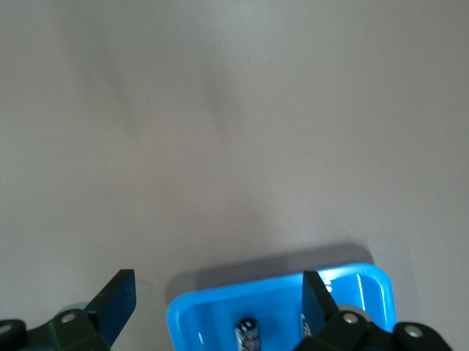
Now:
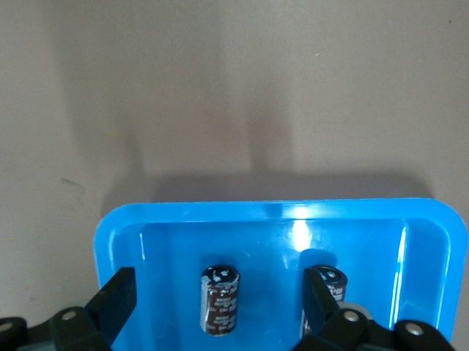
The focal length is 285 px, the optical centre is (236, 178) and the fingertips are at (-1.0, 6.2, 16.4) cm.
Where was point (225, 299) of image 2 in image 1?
[251, 341]
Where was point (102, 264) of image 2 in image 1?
[174, 334]
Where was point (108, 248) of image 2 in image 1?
[176, 323]
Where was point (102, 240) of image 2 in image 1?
[171, 318]
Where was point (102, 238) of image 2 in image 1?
[171, 317]
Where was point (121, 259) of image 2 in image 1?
[185, 329]
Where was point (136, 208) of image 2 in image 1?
[190, 297]
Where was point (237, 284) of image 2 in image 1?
[257, 330]
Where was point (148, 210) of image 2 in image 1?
[197, 298]
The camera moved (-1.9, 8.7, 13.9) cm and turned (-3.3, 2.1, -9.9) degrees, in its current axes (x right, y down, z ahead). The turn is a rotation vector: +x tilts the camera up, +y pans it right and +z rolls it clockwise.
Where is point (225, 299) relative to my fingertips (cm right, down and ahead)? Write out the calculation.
In image 1: (251, 341)
Lens distortion: small, but there's too little parallax to triangulate reliably
Depth: about 21.0 cm
Right of the camera = (x - centre x) * depth / focal length = (225 - 236) * 21.0 / 285 = -0.8 cm
Down from the camera = (y - centre y) * depth / focal length = (299 - 178) * 21.0 / 285 = 8.9 cm
Offset = (right, down, depth) - fingertips = (-0.8, 8.9, 21.0) - (-1.0, 6.2, 16.4) = (0.2, 2.7, 4.6) cm
Would the fingertips close on that exact spot? no
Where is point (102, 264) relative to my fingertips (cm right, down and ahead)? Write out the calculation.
In image 1: (174, 334)
Lens distortion: small
Corrected for the turn = (174, 334) rotated by (3.3, -2.1, 9.9) degrees = (141, 301)
Parallax in x = 141 - 102 = 39 px
Pixels from centre = 141 - 236 = -95 px
Depth = (focal length * move right - pixels from centre * move ahead) / parallax = (285 * (-1.9) - (-95) * 13.9) / 39 = (-541.5 - (-1320.5)) / 39 = 779 / 39 = 20.0 cm
Right of the camera = (x - centre x) * depth / focal length = (102 - 236) * 20.0 / 285 = -9.4 cm
Down from the camera = (y - centre y) * depth / focal length = (264 - 178) * 20.0 / 285 = 6.0 cm
Offset = (right, down, depth) - fingertips = (-9.4, 6.0, 20.0) - (-1.0, 6.2, 16.4) = (-8.4, -0.2, 3.6) cm
Would the fingertips close on that exact spot? no
